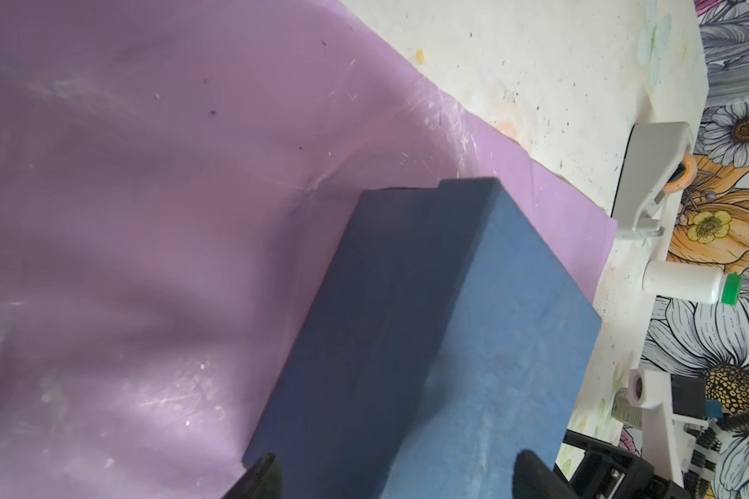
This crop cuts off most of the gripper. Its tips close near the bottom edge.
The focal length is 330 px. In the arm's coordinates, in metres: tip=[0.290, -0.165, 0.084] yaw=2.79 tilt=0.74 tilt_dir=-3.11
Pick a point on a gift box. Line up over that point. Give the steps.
Gift box: pixel (425, 358)
Spot straight below the gripper: (388, 468)
Error right in the image: about 0.013 m
Error up in the image: about 0.029 m
Image right, in the arm's axes = (cos(yaw), sin(yaw)) = (cos(2.79), sin(2.79)) = (-0.939, 0.344)
Image up, in the arm's axes = (-sin(yaw), cos(yaw)) = (-0.344, -0.939)
Move = error right * image right + error up * image up = 0.013 * (-0.939, 0.344) + 0.029 * (-0.344, -0.939) = (-0.022, -0.023) m
New position = tip + move = (0.290, -0.165) + (-0.022, -0.023) = (0.268, -0.188) m
Length of the move = sqrt((-0.022)^2 + (-0.023)^2) = 0.032 m
Lined up to begin with (within 0.02 m)? 0.032 >= 0.02, so no
